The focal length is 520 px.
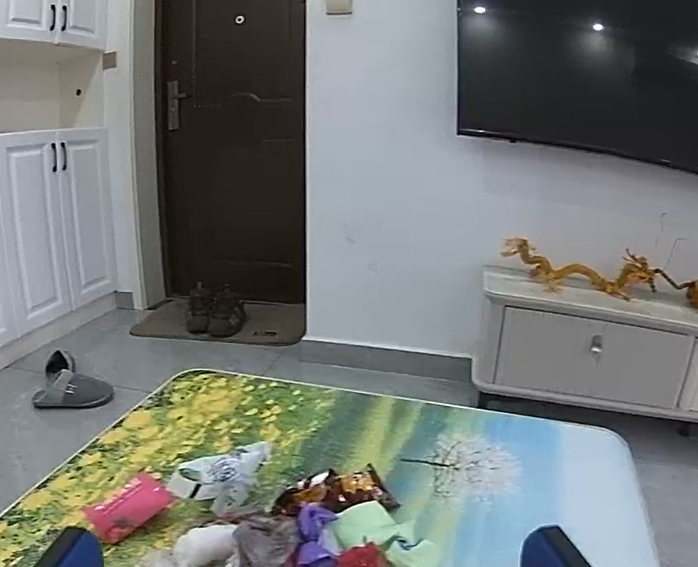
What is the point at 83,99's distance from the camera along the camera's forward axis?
227.6cm

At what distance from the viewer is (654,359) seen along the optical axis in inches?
50.23

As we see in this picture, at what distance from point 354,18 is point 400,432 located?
145.0 centimetres

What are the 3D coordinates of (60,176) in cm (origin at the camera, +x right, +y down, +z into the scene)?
(-124.9, -52.6, 201.5)

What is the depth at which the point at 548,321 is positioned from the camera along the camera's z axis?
52.27 inches

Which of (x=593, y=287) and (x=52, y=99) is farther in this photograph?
(x=52, y=99)

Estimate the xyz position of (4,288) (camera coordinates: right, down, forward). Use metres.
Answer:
(-1.355, -0.037, 1.739)

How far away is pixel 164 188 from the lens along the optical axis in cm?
255.5

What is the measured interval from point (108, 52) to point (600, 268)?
2343 millimetres

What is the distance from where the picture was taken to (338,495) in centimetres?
40.3

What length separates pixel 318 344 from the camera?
1.861 m

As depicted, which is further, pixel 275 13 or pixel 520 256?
pixel 275 13

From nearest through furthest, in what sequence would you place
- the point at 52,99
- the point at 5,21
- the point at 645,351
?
the point at 645,351 < the point at 5,21 < the point at 52,99

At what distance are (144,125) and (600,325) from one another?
2178mm

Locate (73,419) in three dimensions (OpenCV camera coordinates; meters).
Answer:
(-0.860, 0.398, 1.416)

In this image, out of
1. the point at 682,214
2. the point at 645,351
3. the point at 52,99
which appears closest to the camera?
the point at 645,351

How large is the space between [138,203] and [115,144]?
32.7cm

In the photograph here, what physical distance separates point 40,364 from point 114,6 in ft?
5.772

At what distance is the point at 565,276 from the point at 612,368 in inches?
12.68

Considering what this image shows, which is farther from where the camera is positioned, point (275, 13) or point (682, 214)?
point (275, 13)

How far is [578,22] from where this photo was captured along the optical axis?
131.2cm

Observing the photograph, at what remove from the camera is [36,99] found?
2.079m

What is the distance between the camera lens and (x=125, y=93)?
7.337 feet
